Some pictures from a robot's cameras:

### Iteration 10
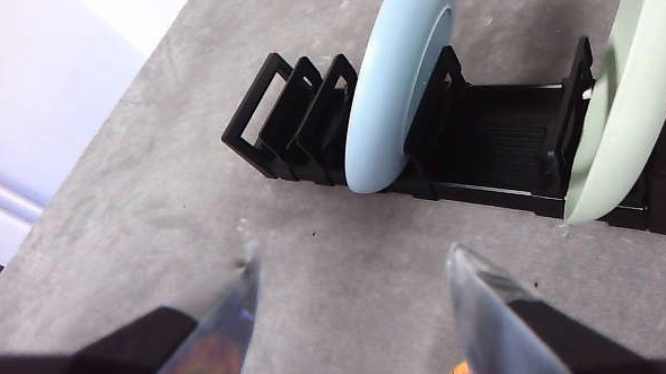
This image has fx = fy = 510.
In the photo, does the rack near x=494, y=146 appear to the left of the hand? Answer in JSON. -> {"estimate": false}

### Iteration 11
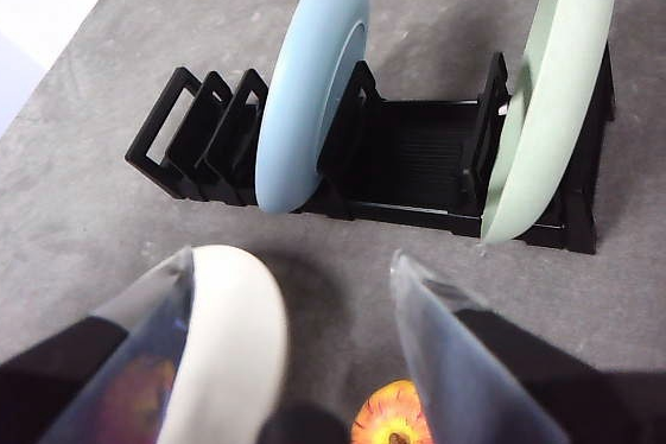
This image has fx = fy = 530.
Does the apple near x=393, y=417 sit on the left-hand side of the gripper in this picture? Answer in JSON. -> {"estimate": false}
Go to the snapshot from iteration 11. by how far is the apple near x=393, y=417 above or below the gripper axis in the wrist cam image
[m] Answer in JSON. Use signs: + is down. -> {"down_m": 0.159}
